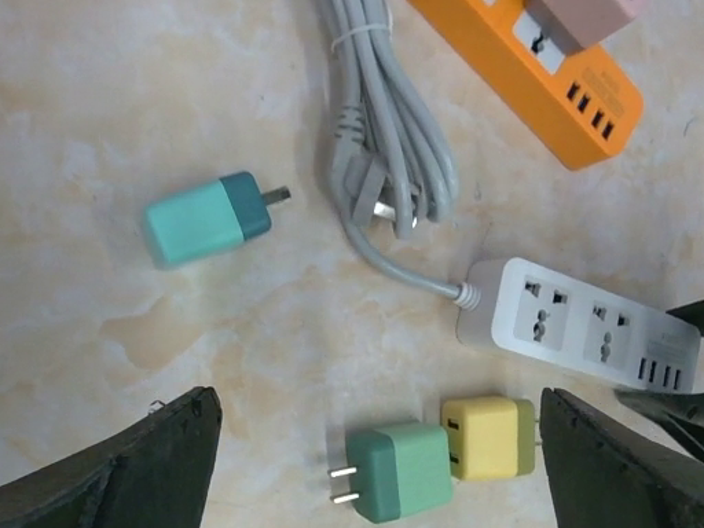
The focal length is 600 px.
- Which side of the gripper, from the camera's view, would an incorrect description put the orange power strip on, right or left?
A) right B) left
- B
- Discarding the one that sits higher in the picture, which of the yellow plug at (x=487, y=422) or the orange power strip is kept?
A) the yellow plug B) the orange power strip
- A
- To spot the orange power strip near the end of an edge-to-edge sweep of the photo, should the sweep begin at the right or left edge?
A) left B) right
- A
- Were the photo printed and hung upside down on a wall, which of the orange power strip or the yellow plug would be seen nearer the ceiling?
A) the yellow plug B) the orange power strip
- A
